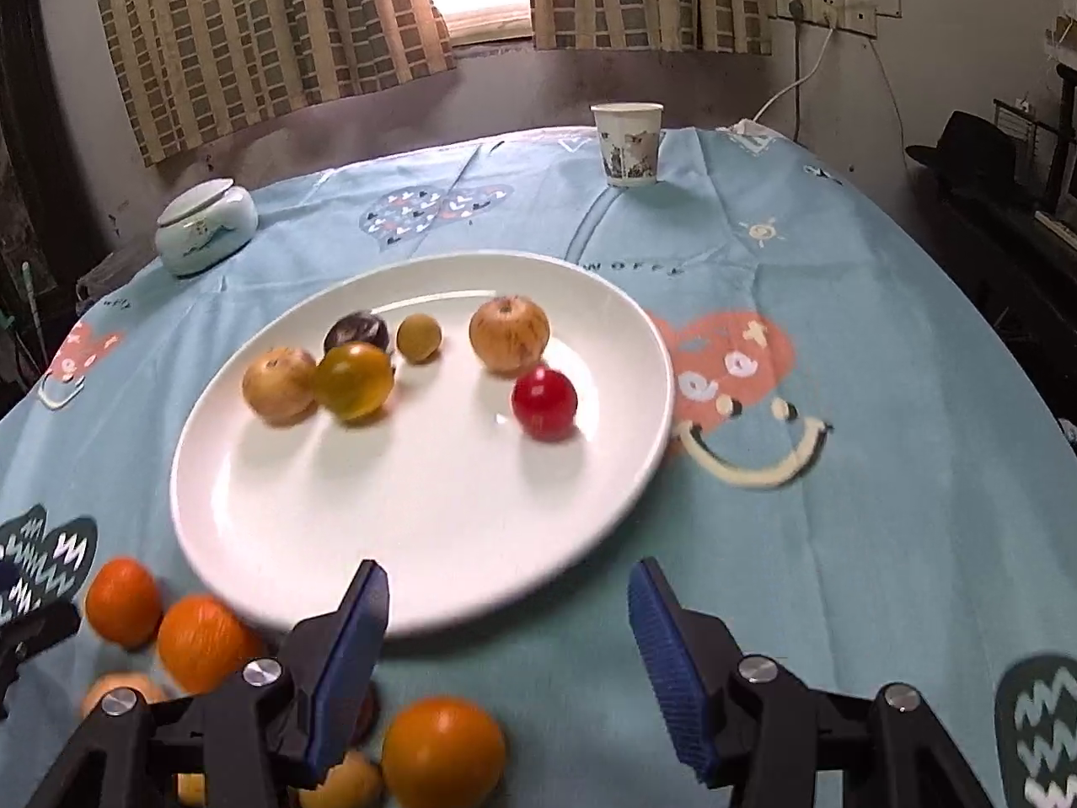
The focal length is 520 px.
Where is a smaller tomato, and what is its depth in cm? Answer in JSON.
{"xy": [543, 400], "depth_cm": 22.5}
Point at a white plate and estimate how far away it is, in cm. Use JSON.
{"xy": [468, 511], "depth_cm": 21.9}
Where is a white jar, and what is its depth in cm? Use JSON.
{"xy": [206, 225], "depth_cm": 48.1}
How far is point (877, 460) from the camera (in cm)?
19.8
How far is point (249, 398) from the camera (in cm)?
26.2
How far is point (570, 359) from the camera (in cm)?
27.4
